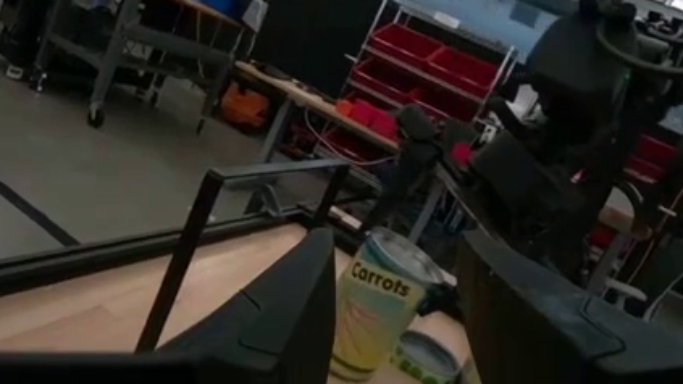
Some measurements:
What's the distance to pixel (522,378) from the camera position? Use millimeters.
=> 76mm.
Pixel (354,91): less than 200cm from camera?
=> No.
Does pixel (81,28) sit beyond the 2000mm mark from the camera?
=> Yes.
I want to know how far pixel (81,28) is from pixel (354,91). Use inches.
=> 81.6in.
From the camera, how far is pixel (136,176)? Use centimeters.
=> 314.7cm.
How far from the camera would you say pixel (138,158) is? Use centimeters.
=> 338.8cm.
